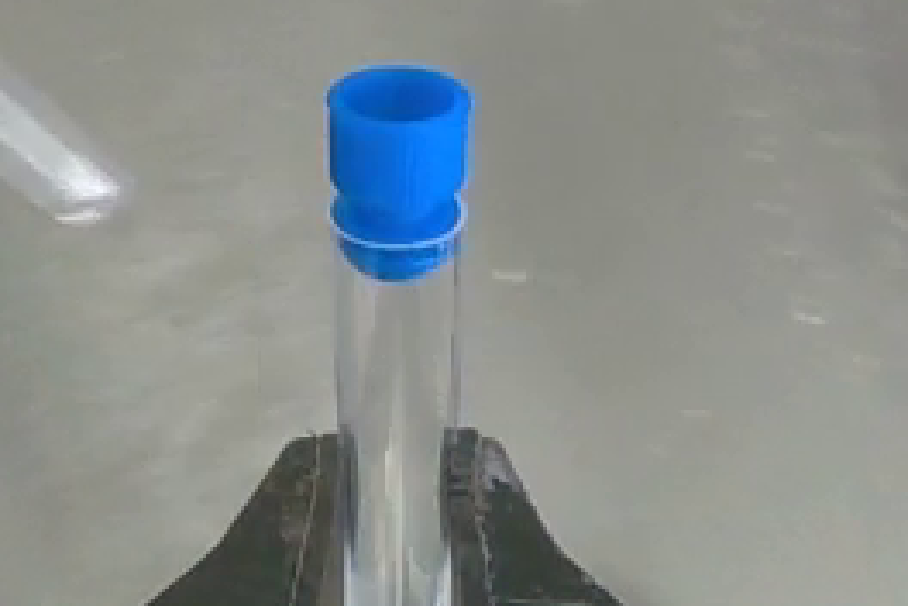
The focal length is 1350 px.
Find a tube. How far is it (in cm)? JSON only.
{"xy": [397, 125], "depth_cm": 11.4}
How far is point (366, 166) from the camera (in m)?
0.12
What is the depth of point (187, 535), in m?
0.30
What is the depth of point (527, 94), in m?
0.35
